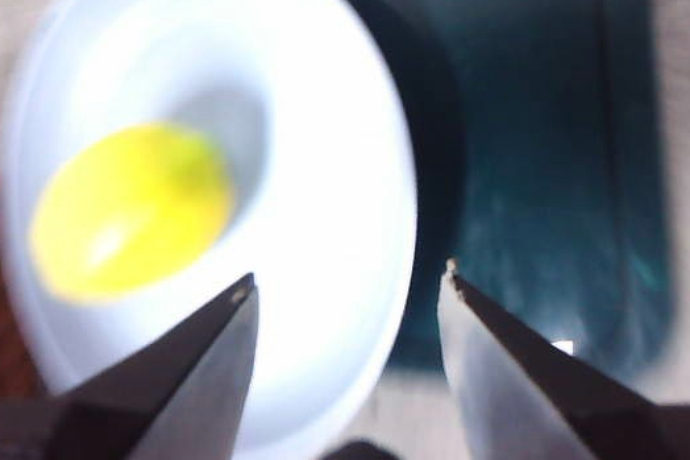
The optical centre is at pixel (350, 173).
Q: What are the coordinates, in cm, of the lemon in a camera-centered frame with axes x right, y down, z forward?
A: (-6.6, 0.9, 19.0)
